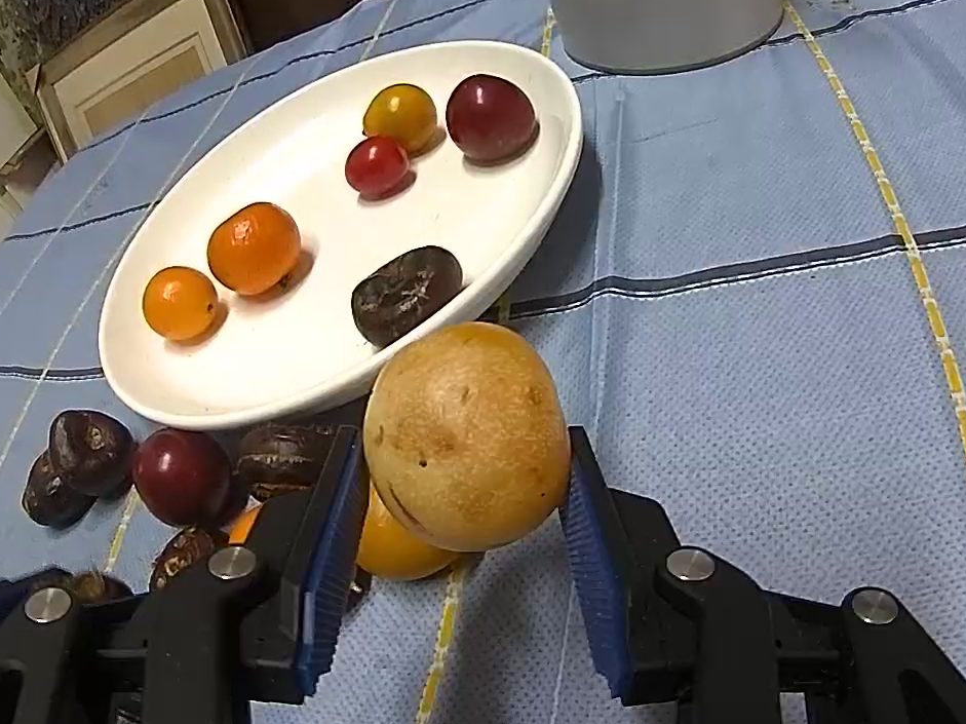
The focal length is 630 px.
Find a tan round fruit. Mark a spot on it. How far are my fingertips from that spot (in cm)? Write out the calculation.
Where the fingertips would meet: pixel (469, 459), depth ≈ 12.9 cm
Tan round fruit: pixel (462, 426), depth ≈ 10.2 cm
Forward = object depth - fingertip depth = 10.2 - 12.9 = -2.7 cm
Right of the fingertips ≈ -0.1 cm
Down from the fingertips ≈ -1.3 cm
Straight-line distance = √(forward² + right² + down²) = √((-2.7)² + (-0.1)² + (-1.3)²) = 3.0 cm
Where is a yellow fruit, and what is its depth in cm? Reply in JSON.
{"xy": [388, 551], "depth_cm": 15.9}
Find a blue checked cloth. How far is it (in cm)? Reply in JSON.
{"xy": [719, 305], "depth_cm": 20.2}
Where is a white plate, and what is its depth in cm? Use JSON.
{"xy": [285, 356], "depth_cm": 25.6}
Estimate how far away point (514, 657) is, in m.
0.148
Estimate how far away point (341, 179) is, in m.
0.340
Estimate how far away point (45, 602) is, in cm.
6.3
